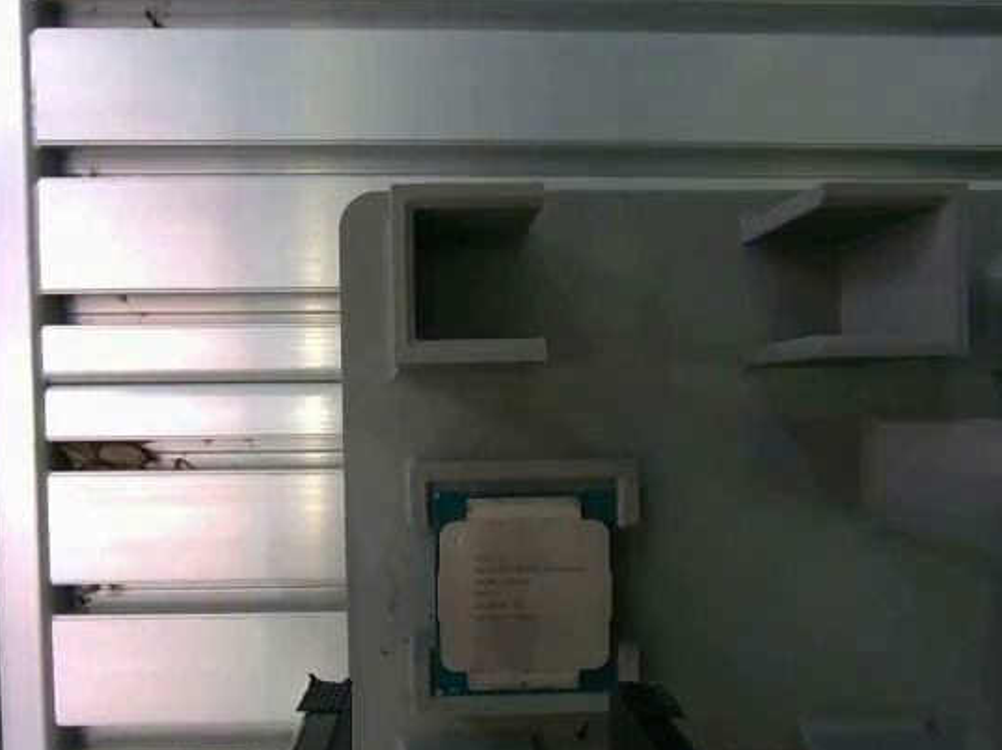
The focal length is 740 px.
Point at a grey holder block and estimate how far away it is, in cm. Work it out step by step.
Location: (863, 259)
Endpoints: (764, 276), (965, 265)
Size in the image = √((965 − 764)² + (276 − 265)²) = 201 px
True size ≈ 4.7 cm
Distance from the camera = focal length × true size ÷ size in the image = 740 × 4.7 ÷ 201 = 17.3 cm
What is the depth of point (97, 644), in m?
0.202
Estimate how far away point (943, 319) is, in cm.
16.0
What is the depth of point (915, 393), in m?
0.199
